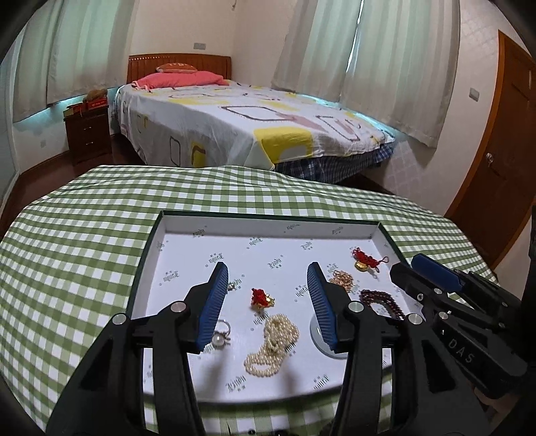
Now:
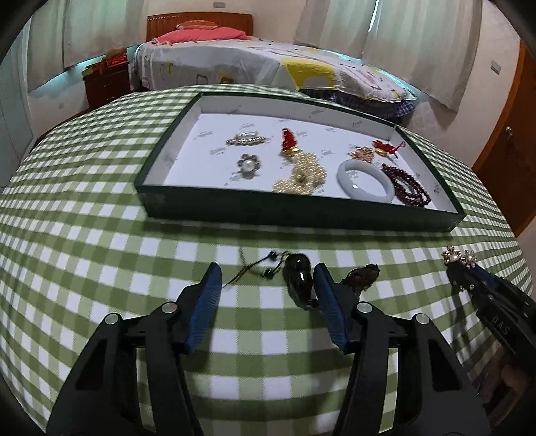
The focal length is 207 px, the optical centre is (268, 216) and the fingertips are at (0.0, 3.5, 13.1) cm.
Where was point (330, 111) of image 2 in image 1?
[307, 223]
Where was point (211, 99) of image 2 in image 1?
[175, 219]
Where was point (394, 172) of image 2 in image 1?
[374, 296]
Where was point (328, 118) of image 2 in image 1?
[305, 230]
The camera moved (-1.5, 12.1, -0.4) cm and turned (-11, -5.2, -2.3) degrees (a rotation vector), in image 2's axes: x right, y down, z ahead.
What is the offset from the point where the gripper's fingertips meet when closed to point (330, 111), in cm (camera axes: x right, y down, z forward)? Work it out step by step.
In image 1: (307, 223)
Lens distortion: too large to triangulate
Depth ≈ 27.9 cm
Right of the camera ≈ 9.6 cm
Down from the camera ≈ -16.2 cm
Offset = (right, down, depth) - fingertips = (9.6, -16.2, 27.9) - (0.0, 3.5, 13.1) = (9.6, -19.7, 14.8) cm
Between the fingers? no
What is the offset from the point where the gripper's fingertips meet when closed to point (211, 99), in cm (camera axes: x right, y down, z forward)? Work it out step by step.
In image 1: (175, 219)
Lens distortion: too large to triangulate
Depth ≈ 25.8 cm
Right of the camera ≈ -8.2 cm
Down from the camera ≈ -17.0 cm
Offset = (right, down, depth) - fingertips = (-8.2, -17.0, 25.8) - (0.0, 3.5, 13.1) = (-8.2, -20.5, 12.7) cm
Between the fingers? no
